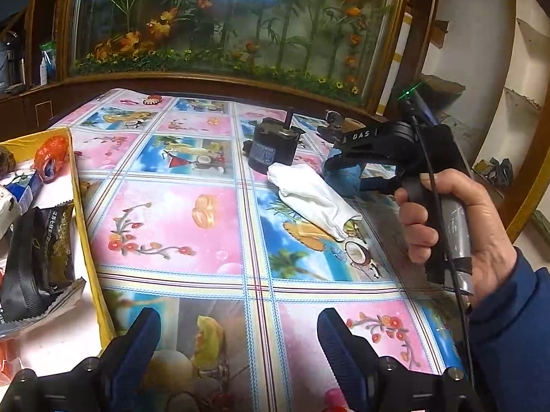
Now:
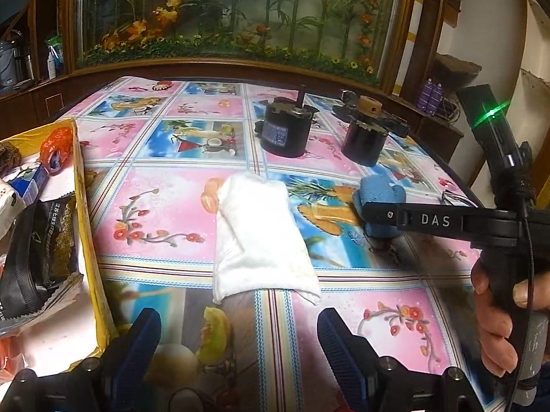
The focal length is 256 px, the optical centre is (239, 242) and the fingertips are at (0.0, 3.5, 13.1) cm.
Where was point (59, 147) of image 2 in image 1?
[54, 156]
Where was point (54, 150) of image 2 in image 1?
[49, 158]
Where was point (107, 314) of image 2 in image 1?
[108, 319]
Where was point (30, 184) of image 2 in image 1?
[26, 190]
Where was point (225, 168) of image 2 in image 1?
[214, 185]
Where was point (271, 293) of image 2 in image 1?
[260, 304]
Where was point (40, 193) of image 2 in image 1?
[35, 200]
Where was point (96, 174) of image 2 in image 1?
[90, 185]
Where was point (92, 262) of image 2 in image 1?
[92, 269]
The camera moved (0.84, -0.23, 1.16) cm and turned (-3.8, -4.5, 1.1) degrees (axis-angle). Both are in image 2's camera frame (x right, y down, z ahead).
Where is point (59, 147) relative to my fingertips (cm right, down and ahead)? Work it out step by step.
In image 1: (54, 156)
Lens distortion: noticeable, but triangulation still works here
Corrected for the turn = (54, 156) rotated by (3.8, 4.5, -1.1) degrees = (77, 145)
Shift in x = 77 - 59 = 18 px
Pixels from centre = 77 - 239 = -162 px
Depth = (focal length · move right - pixels from centre · move ahead) / shift = (256 · 0.84 - (-162) · 1.16) / 18 = (215.04 - (-187.92)) / 18 = 402.96 / 18 = 22.4 cm
Right of the camera ≈ -20.6 cm
Down from the camera ≈ -10.8 cm
From the fingertips = (right, down, depth) - fingertips = (-20.6, -10.8, 22.4) - (0.0, 3.5, 13.1) = (-20.6, -14.3, 9.3) cm
Between the fingers? no
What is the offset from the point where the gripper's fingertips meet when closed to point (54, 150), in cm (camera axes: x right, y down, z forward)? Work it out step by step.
In image 1: (49, 158)
Lens distortion: noticeable, but triangulation still works here
Corrected for the turn = (49, 158) rotated by (3.8, 4.5, -1.1) degrees = (73, 147)
Shift in x = 73 - 54 = 19 px
Pixels from centre = 73 - 239 = -166 px
Depth = (focal length · move right - pixels from centre · move ahead) / shift = (256 · 0.84 - (-166) · 1.16) / 19 = (215.04 - (-192.56)) / 19 = 407.6 / 19 = 21.5 cm
Right of the camera ≈ -20.5 cm
Down from the camera ≈ -10.2 cm
From the fingertips = (right, down, depth) - fingertips = (-20.5, -10.2, 21.5) - (0.0, 3.5, 13.1) = (-20.5, -13.7, 8.4) cm
Between the fingers? no
